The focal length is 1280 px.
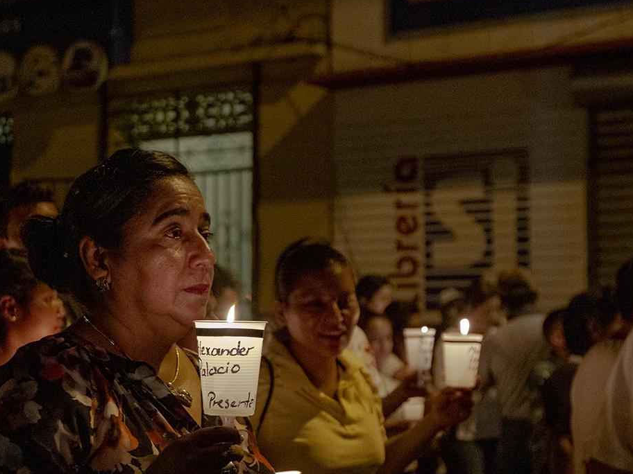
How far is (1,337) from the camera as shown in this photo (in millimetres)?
4368

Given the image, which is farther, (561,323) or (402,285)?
(402,285)

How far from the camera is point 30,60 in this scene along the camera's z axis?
54.7ft

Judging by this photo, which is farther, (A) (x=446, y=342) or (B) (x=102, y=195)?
(A) (x=446, y=342)

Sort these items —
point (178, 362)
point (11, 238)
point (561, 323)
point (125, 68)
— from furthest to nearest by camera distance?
point (125, 68) > point (561, 323) > point (11, 238) > point (178, 362)

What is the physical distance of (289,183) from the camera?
14933 mm

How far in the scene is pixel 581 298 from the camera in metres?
7.05

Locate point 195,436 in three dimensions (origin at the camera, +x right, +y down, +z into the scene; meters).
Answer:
(-0.20, 0.32, 2.05)

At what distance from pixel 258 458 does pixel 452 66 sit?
11421 mm

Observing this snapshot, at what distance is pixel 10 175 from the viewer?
17.2 metres

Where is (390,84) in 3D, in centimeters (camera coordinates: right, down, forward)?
(80, -168, 1430)

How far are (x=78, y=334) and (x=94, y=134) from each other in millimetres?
14335

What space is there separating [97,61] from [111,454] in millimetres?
14219

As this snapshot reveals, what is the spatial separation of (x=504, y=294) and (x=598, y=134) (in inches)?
156

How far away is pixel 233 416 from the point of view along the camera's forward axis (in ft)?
8.53

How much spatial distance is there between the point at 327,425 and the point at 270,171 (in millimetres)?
10874

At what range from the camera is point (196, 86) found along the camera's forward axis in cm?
1566

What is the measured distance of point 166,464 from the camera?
204cm

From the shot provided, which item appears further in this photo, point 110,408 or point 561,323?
point 561,323

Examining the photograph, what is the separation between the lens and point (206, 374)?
2.57 meters

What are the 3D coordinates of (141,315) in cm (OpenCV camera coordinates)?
(-33, 15, 238)

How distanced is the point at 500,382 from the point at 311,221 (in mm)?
6076

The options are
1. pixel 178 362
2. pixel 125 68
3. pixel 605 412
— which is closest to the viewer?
pixel 178 362
